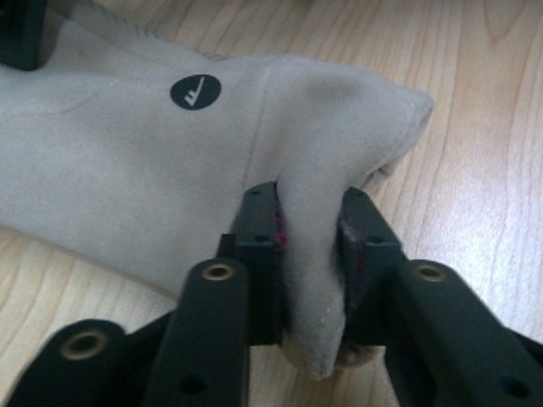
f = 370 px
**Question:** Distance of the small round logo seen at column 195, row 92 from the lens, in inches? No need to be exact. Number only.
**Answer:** 5

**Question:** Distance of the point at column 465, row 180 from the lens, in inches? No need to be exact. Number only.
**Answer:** 5

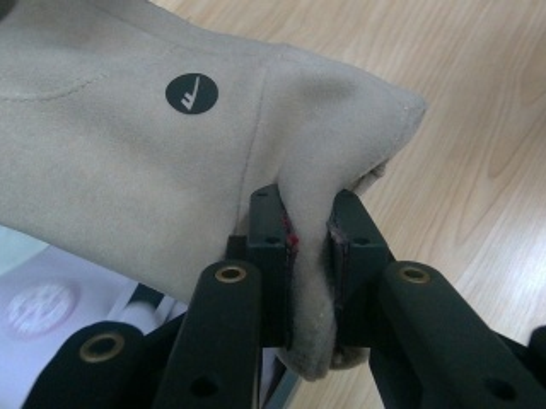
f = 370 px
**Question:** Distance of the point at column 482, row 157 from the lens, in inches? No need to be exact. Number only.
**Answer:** 9

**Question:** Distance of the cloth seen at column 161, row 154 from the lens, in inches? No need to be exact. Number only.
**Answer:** 5

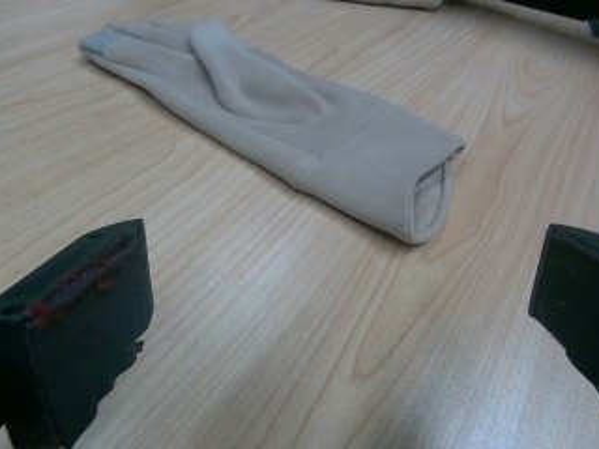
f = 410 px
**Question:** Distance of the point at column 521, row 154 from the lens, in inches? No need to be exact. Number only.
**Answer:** 9

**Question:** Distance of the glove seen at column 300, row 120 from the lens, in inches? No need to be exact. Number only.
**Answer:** 9

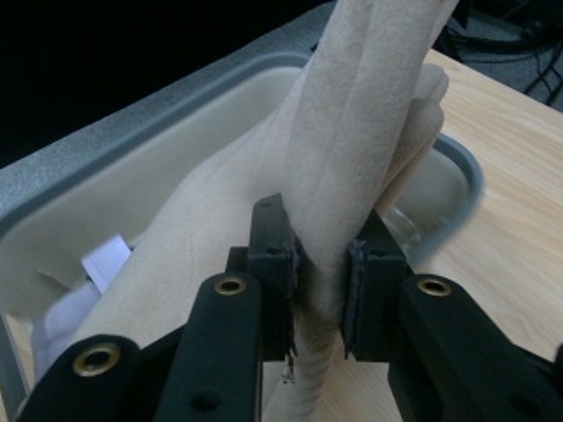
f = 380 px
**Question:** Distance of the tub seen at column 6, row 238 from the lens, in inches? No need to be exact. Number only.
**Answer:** 9

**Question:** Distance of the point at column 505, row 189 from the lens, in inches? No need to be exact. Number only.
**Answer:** 12

